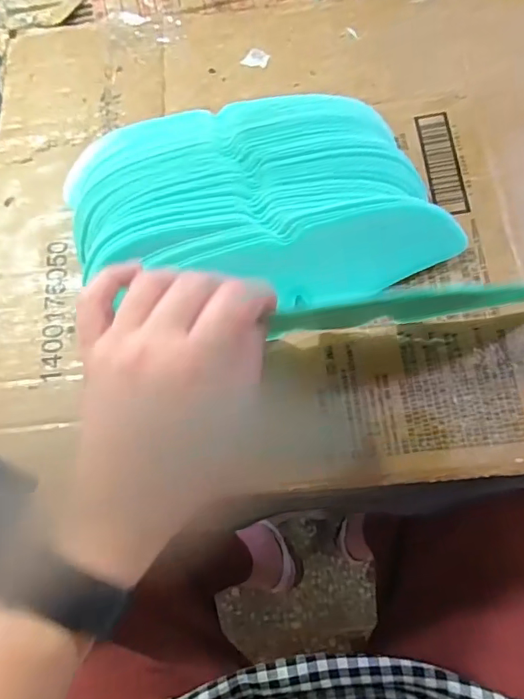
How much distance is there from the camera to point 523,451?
30.3 centimetres

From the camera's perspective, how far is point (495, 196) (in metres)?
0.356

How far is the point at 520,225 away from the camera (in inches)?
13.75

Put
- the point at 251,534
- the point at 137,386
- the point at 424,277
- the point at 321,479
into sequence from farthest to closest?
the point at 251,534 → the point at 424,277 → the point at 321,479 → the point at 137,386

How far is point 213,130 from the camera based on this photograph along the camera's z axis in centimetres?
35.4

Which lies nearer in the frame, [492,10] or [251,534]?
[492,10]

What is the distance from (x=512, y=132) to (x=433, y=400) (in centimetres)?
21.4

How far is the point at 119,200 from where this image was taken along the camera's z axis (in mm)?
338

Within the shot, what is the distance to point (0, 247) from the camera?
1.199 ft

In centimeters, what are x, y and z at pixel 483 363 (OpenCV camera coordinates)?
(14.4, 0.9, 32.2)

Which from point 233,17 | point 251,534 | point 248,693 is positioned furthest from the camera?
point 251,534

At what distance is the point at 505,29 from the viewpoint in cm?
40.9

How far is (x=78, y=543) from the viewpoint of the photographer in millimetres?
211

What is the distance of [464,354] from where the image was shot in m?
0.325

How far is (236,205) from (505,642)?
0.419m

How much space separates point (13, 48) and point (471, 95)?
40.0 centimetres

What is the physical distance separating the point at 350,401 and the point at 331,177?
148mm

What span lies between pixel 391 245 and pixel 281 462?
0.158 meters

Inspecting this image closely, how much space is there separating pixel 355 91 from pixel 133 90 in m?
0.186

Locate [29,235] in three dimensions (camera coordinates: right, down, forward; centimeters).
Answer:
(-17.3, -8.5, 36.8)

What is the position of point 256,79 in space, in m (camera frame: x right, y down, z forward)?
(-0.005, -0.227, 0.417)

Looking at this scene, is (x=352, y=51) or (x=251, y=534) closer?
(x=352, y=51)

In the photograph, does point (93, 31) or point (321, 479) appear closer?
point (321, 479)
